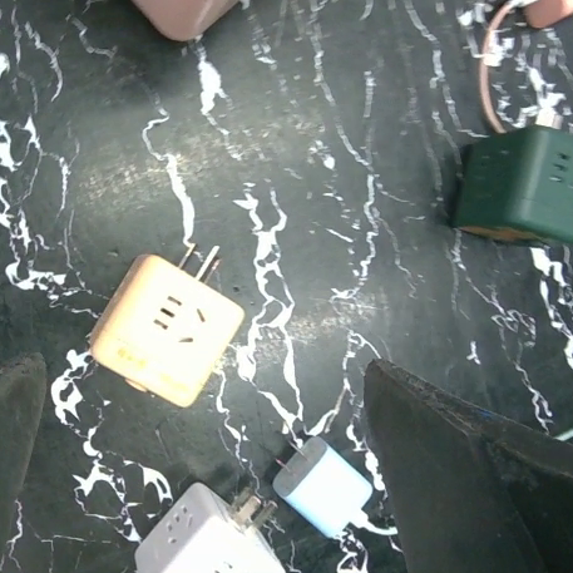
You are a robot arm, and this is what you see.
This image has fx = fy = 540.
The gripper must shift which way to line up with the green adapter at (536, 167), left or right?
right
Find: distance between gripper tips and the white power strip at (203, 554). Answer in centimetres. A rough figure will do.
17
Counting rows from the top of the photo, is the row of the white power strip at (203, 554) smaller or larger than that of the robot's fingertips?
larger
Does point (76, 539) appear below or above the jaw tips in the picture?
below
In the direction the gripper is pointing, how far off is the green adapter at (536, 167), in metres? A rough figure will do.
0.17
